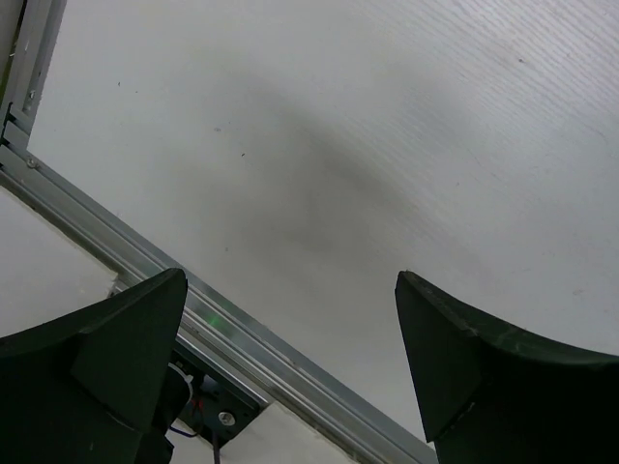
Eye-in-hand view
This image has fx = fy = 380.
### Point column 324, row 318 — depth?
0.343 metres.

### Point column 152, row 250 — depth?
0.363 metres.

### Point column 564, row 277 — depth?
0.279 metres.

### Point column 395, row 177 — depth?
0.281 metres.

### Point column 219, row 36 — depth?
0.273 metres.

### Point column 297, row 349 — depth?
0.364 metres.

